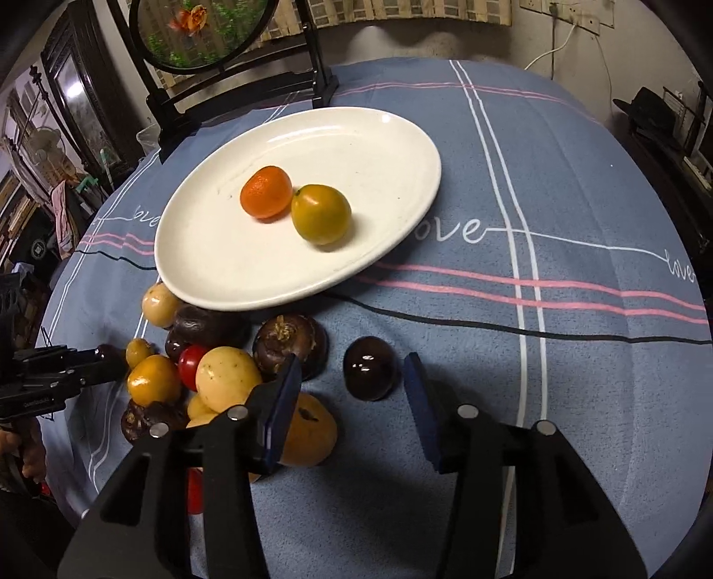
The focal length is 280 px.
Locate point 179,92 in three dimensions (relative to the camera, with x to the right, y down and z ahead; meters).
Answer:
(-0.875, -0.998, 0.886)

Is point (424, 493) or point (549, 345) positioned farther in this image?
point (549, 345)

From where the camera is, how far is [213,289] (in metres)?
0.179

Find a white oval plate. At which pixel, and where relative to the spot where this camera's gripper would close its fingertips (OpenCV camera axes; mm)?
(250, 263), offset (-79, -57, 67)

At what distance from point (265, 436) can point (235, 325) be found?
10.4 centimetres

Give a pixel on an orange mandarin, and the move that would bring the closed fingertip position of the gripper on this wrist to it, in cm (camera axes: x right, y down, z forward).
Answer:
[265,192], offset (-6.8, -11.2, 6.3)

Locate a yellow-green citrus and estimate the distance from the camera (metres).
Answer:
[321,214], 0.160 metres

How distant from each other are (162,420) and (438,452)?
142 millimetres

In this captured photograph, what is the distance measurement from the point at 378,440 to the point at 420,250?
0.392 feet

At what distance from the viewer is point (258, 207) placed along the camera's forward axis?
198 millimetres

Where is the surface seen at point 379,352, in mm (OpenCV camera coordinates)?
(12, 29, 126)

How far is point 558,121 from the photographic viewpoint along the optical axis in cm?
22.0

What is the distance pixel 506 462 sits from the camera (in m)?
0.061

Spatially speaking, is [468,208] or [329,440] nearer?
[329,440]

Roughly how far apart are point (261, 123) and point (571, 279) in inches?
17.75

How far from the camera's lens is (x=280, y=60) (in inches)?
30.72

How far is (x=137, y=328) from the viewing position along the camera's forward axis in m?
0.200

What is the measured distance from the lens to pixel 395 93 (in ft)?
1.016

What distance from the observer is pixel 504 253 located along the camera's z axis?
159mm

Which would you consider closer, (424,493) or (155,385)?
(424,493)
